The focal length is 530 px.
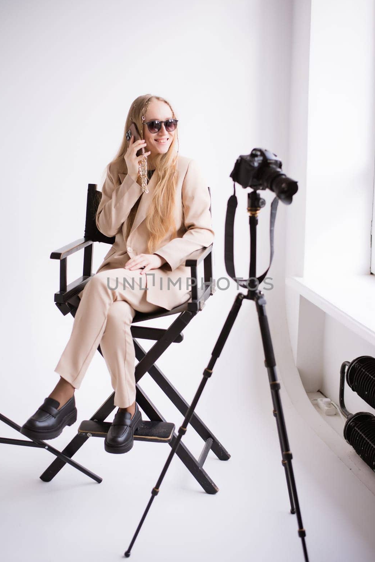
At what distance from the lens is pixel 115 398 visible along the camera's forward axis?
198 centimetres

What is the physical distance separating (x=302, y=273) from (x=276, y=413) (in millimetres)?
1503

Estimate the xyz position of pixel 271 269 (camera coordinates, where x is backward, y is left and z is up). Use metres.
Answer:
(-3.27, -0.52, 0.07)

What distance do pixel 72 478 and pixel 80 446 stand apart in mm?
183

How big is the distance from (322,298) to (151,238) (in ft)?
2.94

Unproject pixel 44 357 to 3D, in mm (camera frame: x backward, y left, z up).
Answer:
(-3060, 819, -440)

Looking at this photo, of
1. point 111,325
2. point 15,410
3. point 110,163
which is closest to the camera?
point 111,325

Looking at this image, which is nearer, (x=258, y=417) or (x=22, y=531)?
(x=22, y=531)

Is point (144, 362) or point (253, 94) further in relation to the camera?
point (253, 94)

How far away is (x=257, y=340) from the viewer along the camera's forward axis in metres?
3.22

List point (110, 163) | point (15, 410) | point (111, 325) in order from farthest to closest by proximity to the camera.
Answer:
point (15, 410) → point (110, 163) → point (111, 325)

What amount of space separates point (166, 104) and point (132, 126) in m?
0.17

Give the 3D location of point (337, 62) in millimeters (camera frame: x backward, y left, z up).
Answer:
(-2793, -784, 1141)

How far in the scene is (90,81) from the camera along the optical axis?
9.59ft

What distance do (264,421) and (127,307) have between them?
114 cm

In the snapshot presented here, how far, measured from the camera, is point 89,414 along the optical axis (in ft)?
9.09

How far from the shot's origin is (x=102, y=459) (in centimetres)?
244

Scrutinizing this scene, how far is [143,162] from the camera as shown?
226 cm

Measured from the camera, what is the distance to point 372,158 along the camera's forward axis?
290cm

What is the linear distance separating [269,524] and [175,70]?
7.65 feet

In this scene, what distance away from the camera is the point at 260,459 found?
7.97 ft

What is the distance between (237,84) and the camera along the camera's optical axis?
3.04 meters

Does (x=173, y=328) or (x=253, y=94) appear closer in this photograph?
(x=173, y=328)
